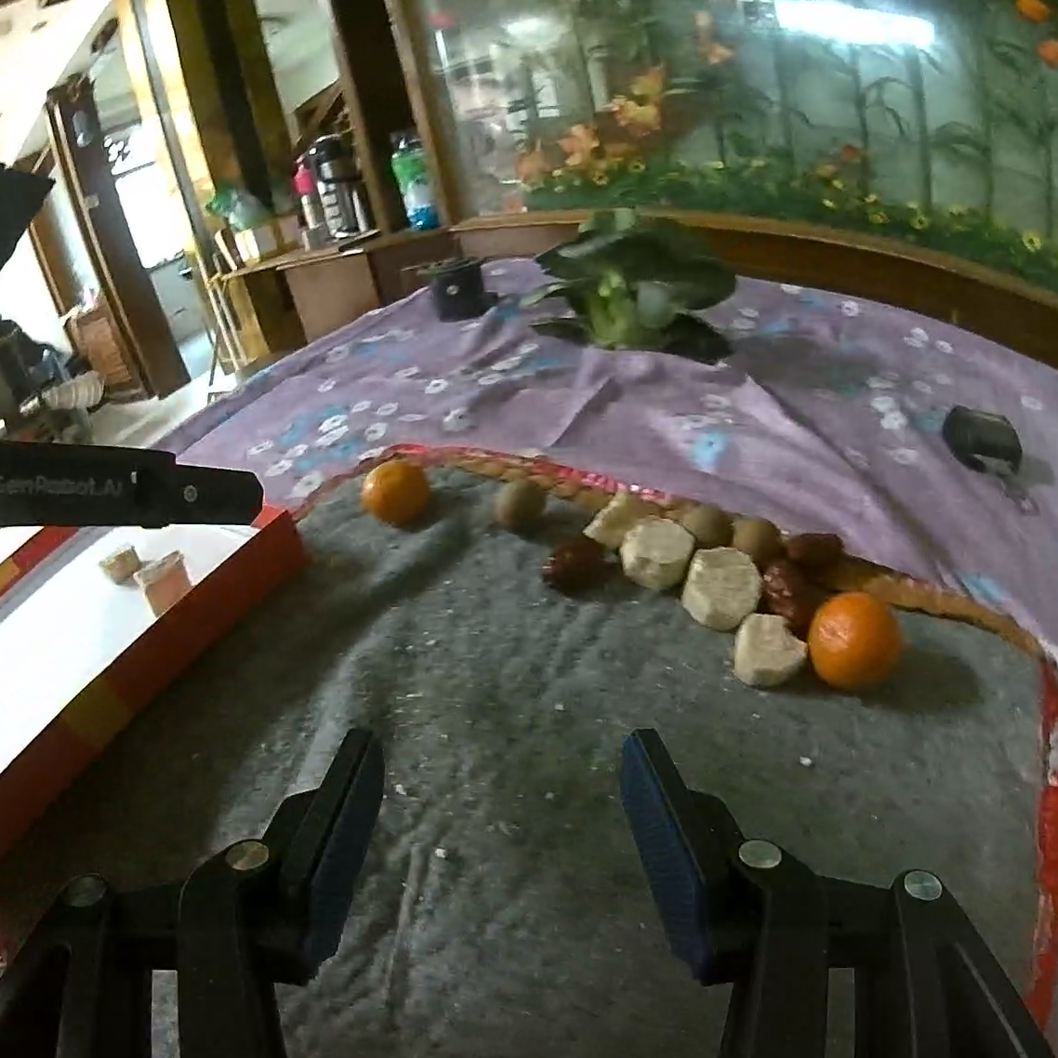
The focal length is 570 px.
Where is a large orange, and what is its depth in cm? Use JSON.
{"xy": [396, 493], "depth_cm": 28.2}
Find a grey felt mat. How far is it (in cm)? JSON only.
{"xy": [508, 683], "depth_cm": 21.3}
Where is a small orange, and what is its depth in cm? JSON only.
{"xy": [853, 639], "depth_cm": 16.4}
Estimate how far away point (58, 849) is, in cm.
17.6
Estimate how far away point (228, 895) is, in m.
0.065
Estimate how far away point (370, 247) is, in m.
1.375
